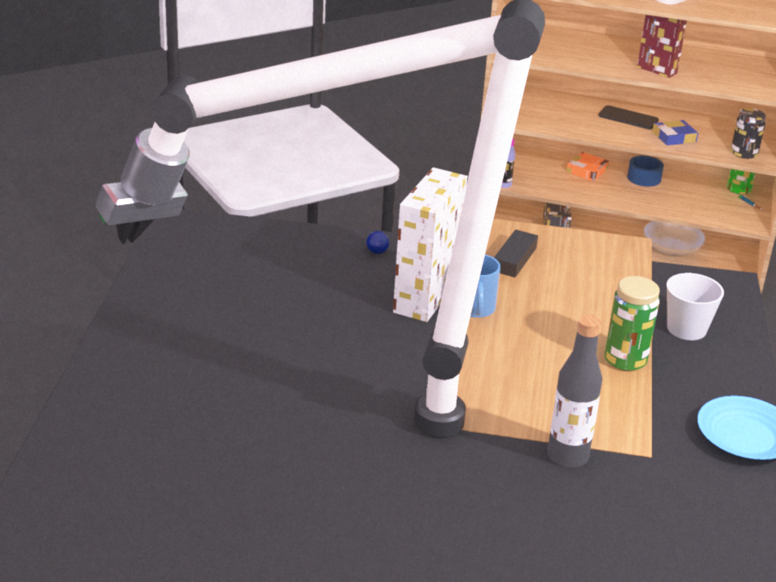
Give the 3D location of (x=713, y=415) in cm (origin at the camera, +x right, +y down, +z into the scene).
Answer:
(48.4, 18.5, 201.1)

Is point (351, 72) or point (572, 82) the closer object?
point (351, 72)

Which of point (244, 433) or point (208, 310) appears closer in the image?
point (244, 433)

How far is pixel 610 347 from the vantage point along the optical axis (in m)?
2.10

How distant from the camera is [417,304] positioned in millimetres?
2187

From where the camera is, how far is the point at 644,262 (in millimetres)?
2390

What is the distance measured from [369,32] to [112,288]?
3001 millimetres

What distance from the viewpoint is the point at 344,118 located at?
174.47 inches

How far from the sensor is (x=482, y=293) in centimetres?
215.8

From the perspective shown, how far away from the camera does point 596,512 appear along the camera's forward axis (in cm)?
183.6

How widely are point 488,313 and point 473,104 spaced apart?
96.55 inches

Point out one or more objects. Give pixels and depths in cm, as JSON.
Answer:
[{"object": "cup", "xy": [692, 305], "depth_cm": 214.5}, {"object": "plate", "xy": [740, 426], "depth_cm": 200.6}]

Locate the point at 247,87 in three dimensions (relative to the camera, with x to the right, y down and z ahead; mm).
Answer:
(-178, -258, 1718)

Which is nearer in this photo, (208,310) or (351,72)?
(351,72)

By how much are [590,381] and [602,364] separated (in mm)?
295

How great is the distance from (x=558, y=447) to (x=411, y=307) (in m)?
0.41

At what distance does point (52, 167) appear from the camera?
13.292ft

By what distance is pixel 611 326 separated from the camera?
82.40 inches
